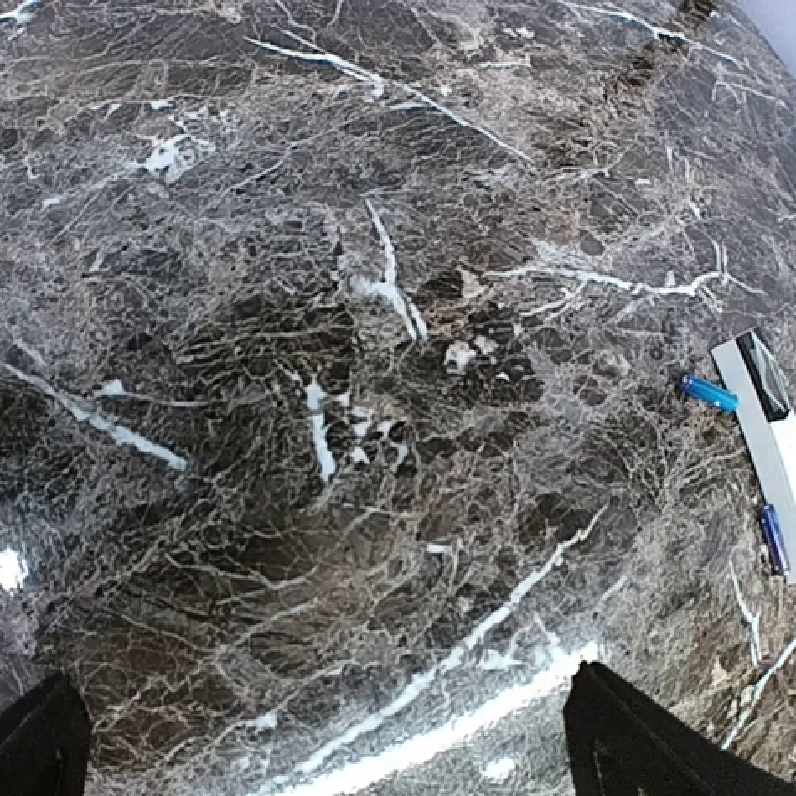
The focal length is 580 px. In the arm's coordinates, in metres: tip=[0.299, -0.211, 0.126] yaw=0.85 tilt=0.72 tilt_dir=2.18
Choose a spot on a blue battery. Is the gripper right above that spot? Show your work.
Blue battery: pixel (692, 386)
Going straight down, the gripper lands at: (265, 634)
Error right in the image ≈ 0.223 m
Error up in the image ≈ 0.104 m
Image right, in the arm's axes = (cos(yaw), sin(yaw)) = (cos(0.85), sin(0.85)) = (0.660, 0.751)
Image up, in the arm's axes = (-sin(yaw), cos(yaw)) = (-0.751, 0.660)
Move = error right × image right + error up × image up = 0.223 × (0.660, 0.751) + 0.104 × (-0.751, 0.660) = (0.069, 0.236) m
New position = tip + move = (0.299, -0.211) + (0.069, 0.236) = (0.368, 0.025) m
Distance to move = √(0.069² + 0.236²) = 0.246 m
Lined up (within 0.02 m)? 0.246 ≥ 0.02, so no
